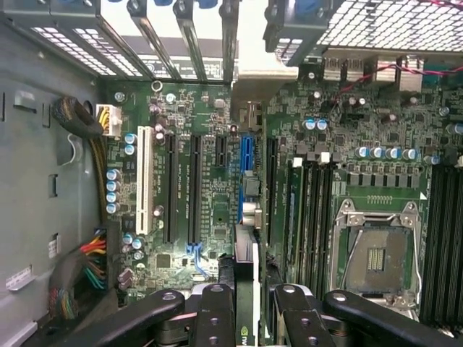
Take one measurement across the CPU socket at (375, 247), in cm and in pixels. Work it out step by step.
Real size ≈ 7.5 cm
Opposite edges: (331, 245), (416, 249)
Size in pixels = sqrt((416 - 331)^2 + (249 - 245)^2) = 85 px
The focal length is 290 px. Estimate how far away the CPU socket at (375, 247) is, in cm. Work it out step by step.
Depth = focal length * real size / size in pixels = 290 * 7.5 / 85 = 25.6 cm
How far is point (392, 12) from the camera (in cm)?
14.9
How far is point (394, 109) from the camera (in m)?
0.237
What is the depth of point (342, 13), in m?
0.153
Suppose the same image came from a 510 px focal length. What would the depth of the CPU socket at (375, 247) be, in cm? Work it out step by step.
Depth = focal length * real size / size in pixels = 510 * 7.5 / 85 = 45.0 cm
